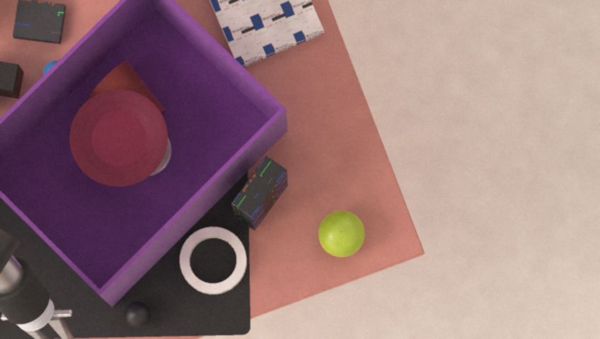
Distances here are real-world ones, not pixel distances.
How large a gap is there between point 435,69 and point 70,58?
44.54 inches

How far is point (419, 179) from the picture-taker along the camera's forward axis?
4.393m

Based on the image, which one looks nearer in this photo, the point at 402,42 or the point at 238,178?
the point at 238,178

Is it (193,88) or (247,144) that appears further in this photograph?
(193,88)

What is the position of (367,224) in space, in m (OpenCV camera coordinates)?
(0.109, 0.089, 3.640)

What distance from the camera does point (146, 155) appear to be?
3.556 metres

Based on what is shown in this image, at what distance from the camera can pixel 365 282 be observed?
4365 millimetres

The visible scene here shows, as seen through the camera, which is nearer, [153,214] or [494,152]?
[153,214]

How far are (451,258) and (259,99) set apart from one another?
92.8cm

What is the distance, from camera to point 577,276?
4.366 meters

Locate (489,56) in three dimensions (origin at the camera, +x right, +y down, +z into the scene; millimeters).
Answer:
(371, -222, 4426)

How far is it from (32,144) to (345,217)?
522 millimetres

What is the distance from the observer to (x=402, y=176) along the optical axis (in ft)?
14.415

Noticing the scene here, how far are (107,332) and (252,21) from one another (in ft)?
1.821

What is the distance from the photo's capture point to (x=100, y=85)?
3568 millimetres

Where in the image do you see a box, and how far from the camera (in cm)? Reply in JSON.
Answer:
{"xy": [260, 193], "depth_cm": 346.7}

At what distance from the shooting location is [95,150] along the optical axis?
11.677 ft

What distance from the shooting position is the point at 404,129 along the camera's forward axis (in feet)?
14.457
